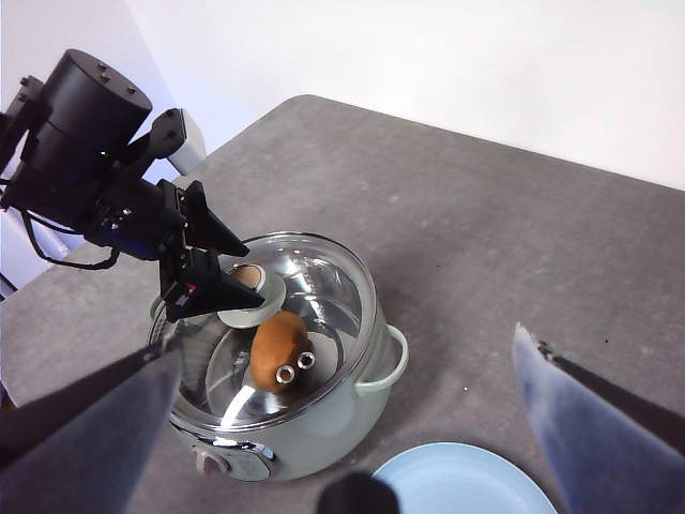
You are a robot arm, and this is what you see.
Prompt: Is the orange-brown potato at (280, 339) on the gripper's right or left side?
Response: Going by the photo, left.

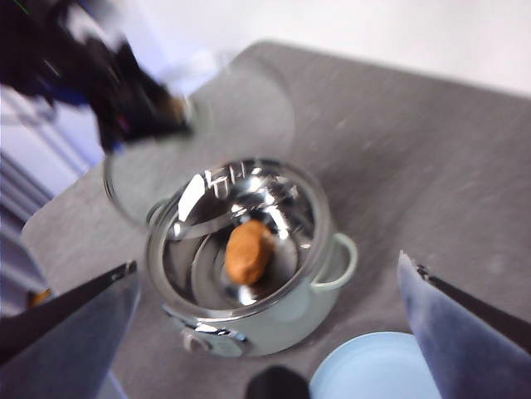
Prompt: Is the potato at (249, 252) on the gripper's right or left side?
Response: Going by the photo, left.

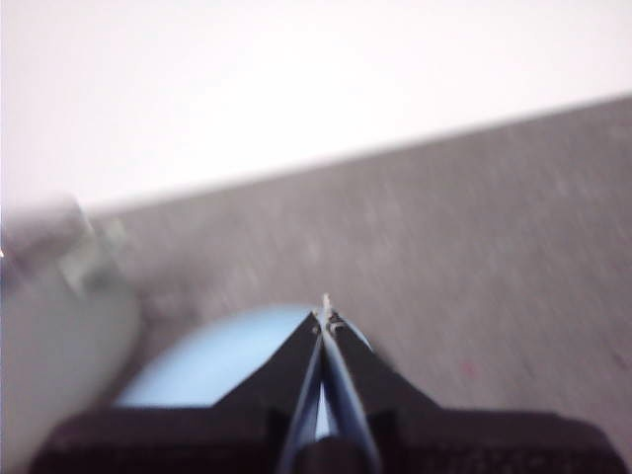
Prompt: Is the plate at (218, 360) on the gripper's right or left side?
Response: Going by the photo, left.

